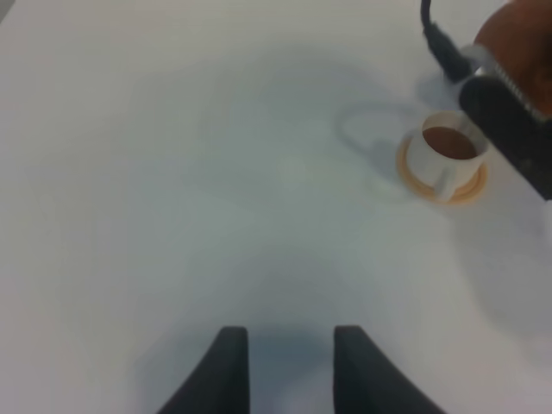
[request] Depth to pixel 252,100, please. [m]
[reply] 0.462
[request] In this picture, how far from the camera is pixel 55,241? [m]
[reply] 0.392
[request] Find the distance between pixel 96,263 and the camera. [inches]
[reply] 15.2
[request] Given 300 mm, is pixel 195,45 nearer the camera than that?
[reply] no
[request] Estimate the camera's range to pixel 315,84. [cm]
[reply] 47.5
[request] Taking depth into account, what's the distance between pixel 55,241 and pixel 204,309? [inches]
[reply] 4.9
